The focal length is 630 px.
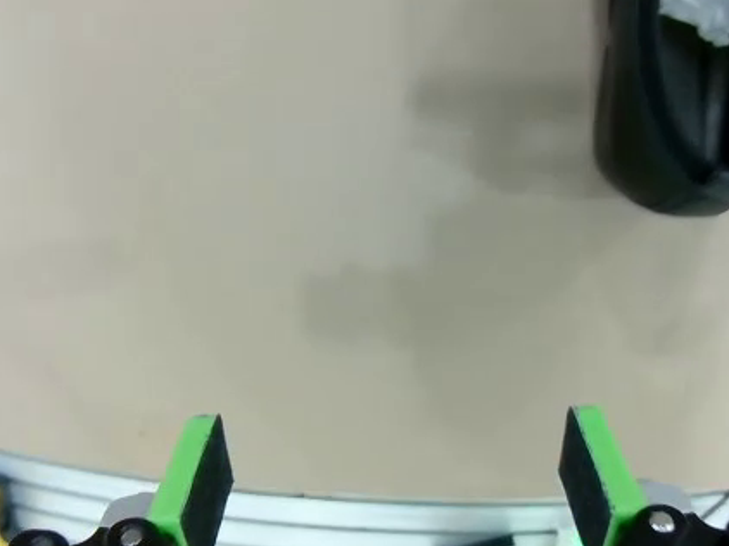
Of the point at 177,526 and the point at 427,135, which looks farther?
the point at 427,135

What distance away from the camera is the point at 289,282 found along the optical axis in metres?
0.318

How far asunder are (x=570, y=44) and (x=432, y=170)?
0.094m

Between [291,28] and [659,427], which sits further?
[659,427]

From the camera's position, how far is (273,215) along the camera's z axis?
310 millimetres

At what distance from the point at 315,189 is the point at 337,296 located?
0.056 m

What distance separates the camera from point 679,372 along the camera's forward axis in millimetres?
323

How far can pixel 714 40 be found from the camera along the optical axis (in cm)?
24.2

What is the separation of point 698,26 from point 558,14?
7.0 cm

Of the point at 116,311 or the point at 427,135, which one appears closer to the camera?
the point at 427,135

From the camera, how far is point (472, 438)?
33.6cm

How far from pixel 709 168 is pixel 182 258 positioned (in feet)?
0.822

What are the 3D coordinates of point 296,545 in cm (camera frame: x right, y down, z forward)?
(-6.1, 23.7, 51.1)

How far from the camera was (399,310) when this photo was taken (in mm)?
320

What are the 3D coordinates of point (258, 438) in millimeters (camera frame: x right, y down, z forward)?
(-60, 92, 341)

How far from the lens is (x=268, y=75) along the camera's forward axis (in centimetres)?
29.4

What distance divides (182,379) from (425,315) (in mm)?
138

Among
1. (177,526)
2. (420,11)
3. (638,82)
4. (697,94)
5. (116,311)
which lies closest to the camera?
(177,526)

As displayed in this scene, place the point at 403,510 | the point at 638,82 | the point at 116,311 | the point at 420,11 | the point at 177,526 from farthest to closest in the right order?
1. the point at 403,510
2. the point at 116,311
3. the point at 420,11
4. the point at 638,82
5. the point at 177,526

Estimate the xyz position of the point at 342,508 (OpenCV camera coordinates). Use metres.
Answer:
(-0.019, 0.197, 0.500)

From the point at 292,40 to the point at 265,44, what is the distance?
0.014 metres

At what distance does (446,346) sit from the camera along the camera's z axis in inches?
12.74

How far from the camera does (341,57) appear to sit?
29.1 cm
